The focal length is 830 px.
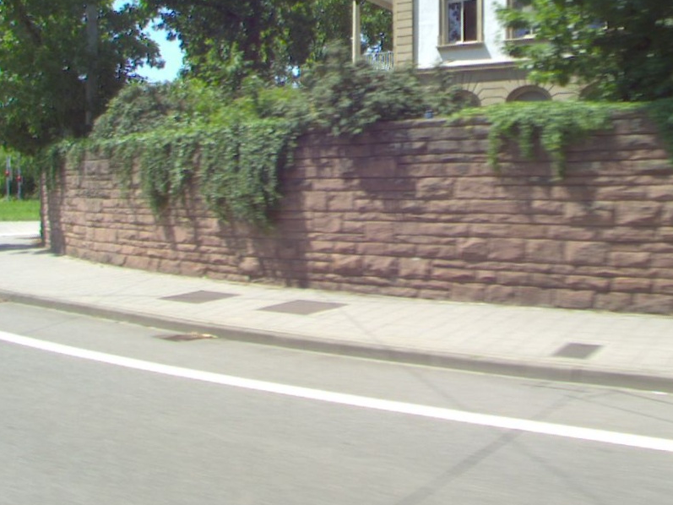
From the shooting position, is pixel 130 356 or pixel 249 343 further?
pixel 249 343

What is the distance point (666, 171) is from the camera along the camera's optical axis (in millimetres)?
9615

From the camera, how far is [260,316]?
34.6ft

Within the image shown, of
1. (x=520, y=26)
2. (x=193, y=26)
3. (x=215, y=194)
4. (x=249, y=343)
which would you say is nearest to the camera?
(x=249, y=343)

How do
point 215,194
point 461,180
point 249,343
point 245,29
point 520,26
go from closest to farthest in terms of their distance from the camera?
point 249,343 → point 461,180 → point 520,26 → point 215,194 → point 245,29

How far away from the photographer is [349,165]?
12.1 metres

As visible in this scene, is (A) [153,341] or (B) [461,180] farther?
(B) [461,180]

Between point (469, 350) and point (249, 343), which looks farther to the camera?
point (249, 343)

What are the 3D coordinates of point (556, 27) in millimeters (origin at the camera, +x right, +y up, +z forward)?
(3572, 3493, 13117)

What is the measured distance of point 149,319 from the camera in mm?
10864

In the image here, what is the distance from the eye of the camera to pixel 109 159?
16989mm

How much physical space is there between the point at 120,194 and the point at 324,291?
19.6 feet

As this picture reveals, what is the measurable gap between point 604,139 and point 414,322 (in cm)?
317

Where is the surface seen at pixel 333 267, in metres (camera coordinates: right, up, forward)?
(-0.03, -0.21, 12.42)

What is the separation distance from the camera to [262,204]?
1291 centimetres

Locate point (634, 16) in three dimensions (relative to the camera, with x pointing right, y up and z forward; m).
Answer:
(4.97, 3.77, 13.43)

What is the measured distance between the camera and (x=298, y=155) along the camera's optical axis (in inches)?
500

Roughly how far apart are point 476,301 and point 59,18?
1625 centimetres

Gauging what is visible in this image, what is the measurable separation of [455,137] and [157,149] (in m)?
6.33

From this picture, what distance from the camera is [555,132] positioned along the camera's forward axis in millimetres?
10135

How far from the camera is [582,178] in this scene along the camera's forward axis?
399 inches

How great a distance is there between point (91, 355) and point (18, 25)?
1670cm

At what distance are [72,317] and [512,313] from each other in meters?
5.82
